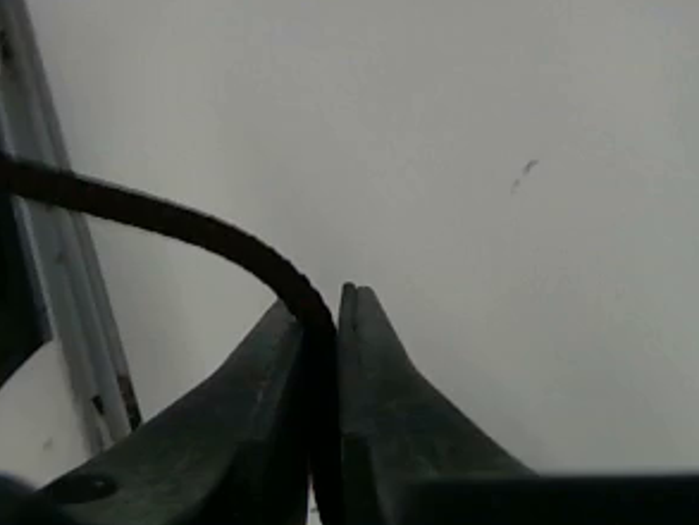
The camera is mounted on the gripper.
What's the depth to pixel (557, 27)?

30.5 cm

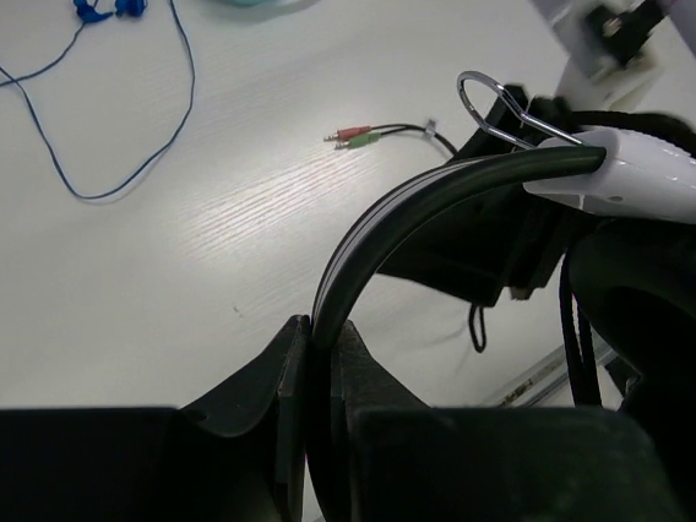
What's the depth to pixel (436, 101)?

51.7 cm

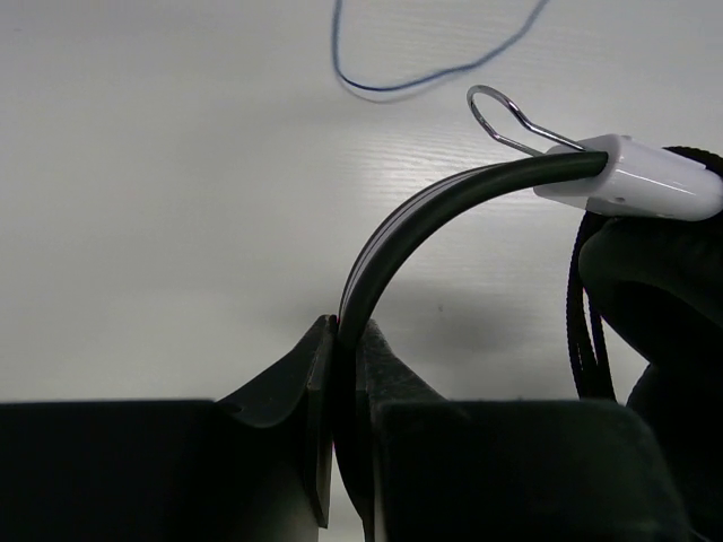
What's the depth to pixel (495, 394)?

28.9 cm

